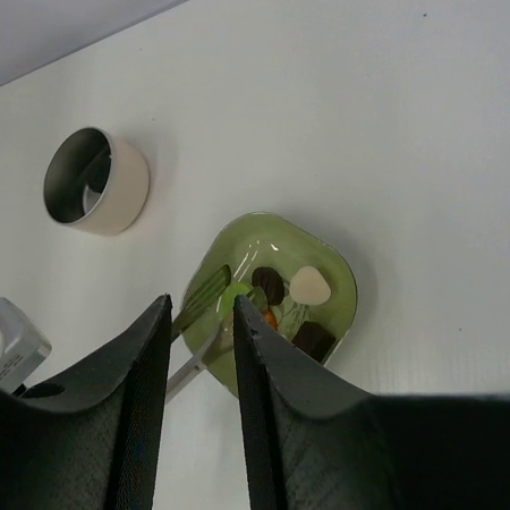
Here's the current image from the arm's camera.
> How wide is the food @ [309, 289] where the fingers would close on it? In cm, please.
2.9
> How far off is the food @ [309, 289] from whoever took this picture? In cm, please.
36.0
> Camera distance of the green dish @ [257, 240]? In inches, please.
15.8
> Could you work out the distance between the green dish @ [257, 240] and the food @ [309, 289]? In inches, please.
2.7
